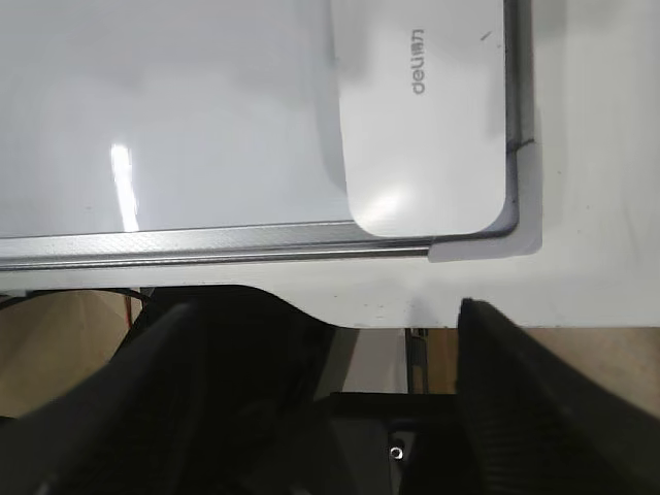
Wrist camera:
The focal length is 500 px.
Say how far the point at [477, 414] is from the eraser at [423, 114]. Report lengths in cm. 11.4 centimetres
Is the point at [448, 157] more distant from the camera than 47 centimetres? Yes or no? No
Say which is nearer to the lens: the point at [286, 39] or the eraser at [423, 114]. The eraser at [423, 114]
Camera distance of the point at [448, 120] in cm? 18.5 centimetres
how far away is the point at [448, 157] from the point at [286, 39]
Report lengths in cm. 9.0 centimetres
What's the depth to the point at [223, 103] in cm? 23.3 centimetres
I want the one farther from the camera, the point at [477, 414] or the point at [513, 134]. The point at [513, 134]
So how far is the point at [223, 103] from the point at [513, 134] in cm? 12.8 centimetres
